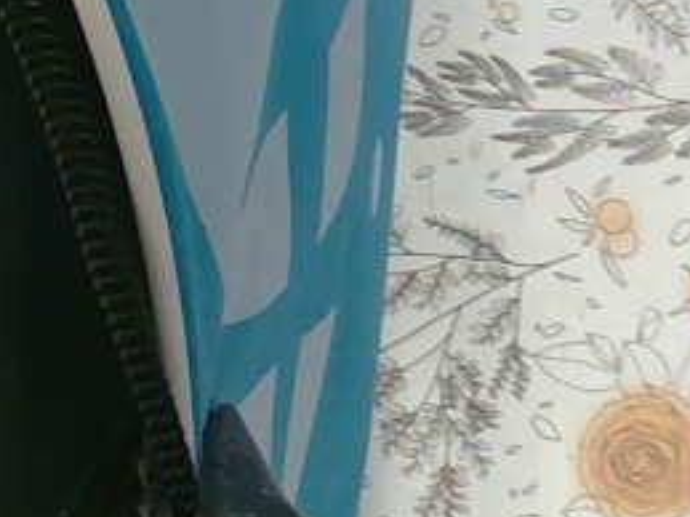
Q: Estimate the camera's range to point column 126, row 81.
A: 11.1 cm
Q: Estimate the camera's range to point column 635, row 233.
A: 35.3 cm
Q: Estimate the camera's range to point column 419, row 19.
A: 34.6 cm
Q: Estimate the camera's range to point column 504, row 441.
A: 34.3 cm
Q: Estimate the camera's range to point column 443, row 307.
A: 34.2 cm
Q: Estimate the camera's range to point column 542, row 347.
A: 34.6 cm
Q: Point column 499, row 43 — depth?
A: 35.0 cm
